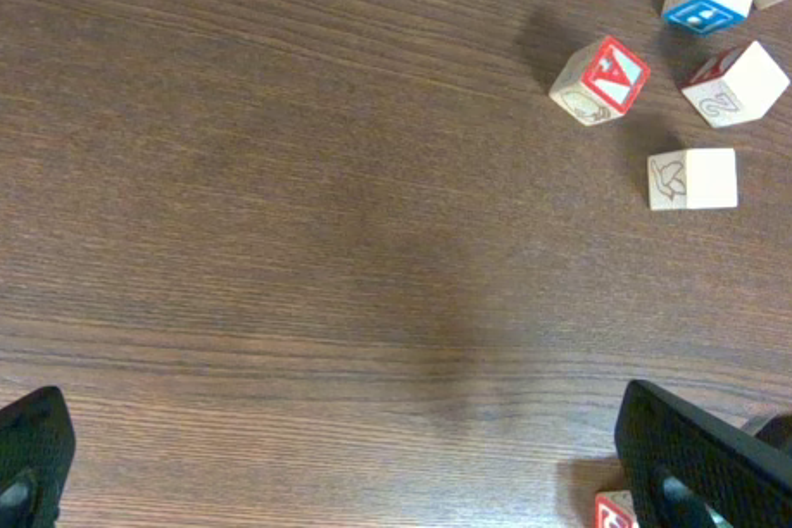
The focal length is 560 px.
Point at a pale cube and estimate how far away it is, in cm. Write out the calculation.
Position in the image: (694, 175)
Edges: (691, 151), (693, 207)
Size in the image = √((693 − 691)² + (207 − 151)²) = 56 px
True size ≈ 2.9 cm
Depth = focal length × true size ÷ size in the image = 560 × 2.9 ÷ 56 = 29.0 cm
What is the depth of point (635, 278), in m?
0.311
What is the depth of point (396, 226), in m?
0.287
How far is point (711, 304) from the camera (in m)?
0.320
